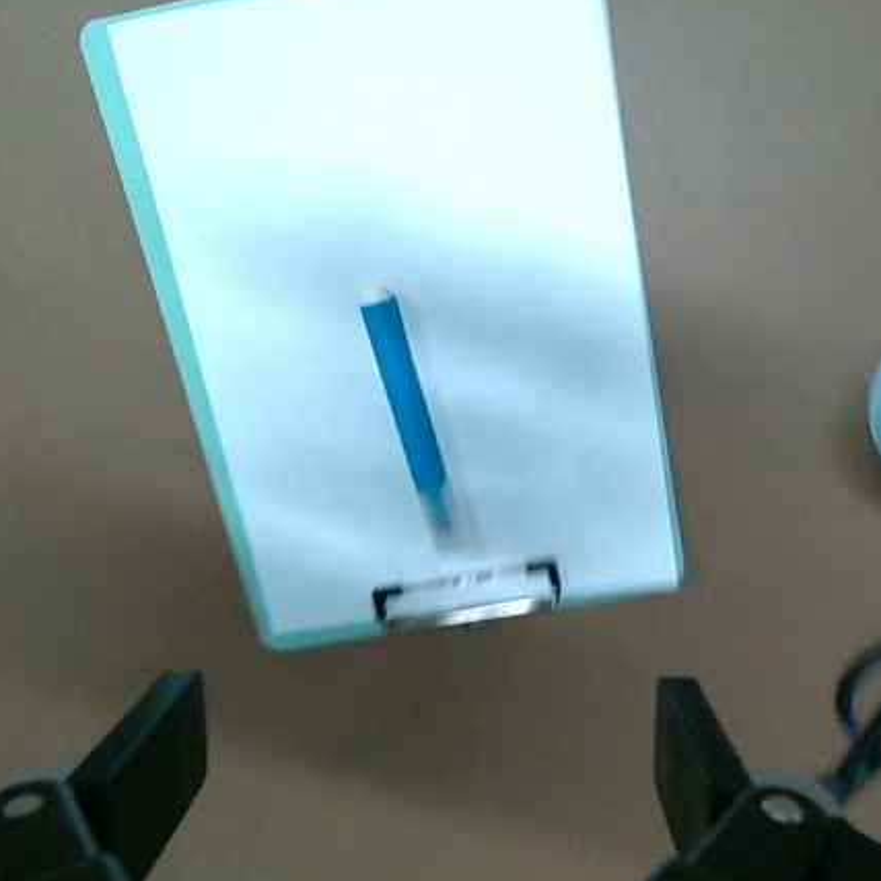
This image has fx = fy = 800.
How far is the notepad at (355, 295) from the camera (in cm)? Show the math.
True size ≈ 22.2 cm
Edge pixels: (168, 328), (636, 248)
Size in the image = √((636 − 168)² + (328 − 248)²) = 475 px
Depth = focal length × true size ÷ size in the image = 800 × 22.2 ÷ 475 = 37.4 cm
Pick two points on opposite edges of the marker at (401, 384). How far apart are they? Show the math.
True size ≈ 12.3 cm
Edge pixels: (375, 295), (446, 531)
Size in the image = √((446 − 375)² + (531 − 295)²) = 246 px
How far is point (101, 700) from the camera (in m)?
0.432
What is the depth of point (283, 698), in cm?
42.9
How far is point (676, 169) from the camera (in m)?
0.353
